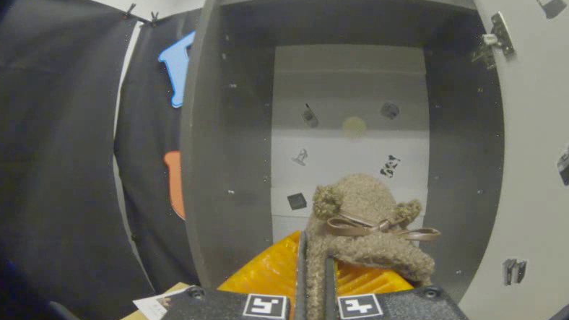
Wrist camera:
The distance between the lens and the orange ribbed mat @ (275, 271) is 4.1 in.
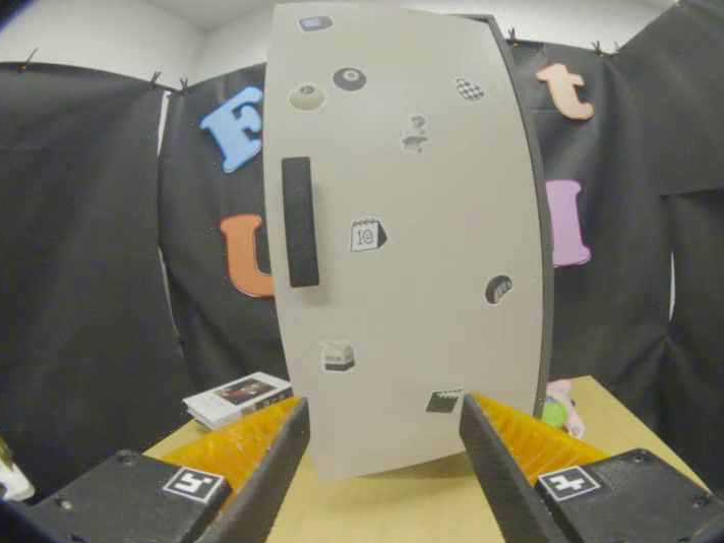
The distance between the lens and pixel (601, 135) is 32.3 in.
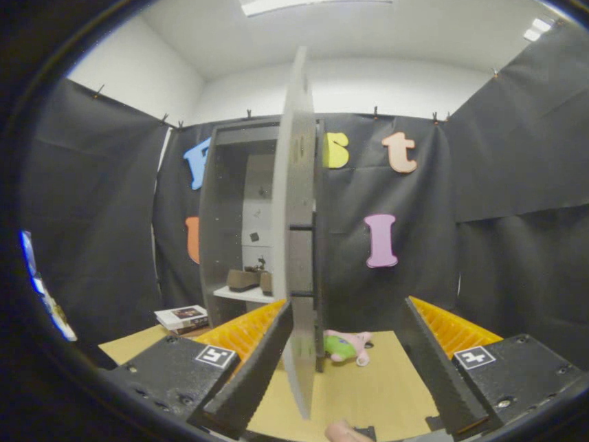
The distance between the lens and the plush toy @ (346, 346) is 27.3 in.
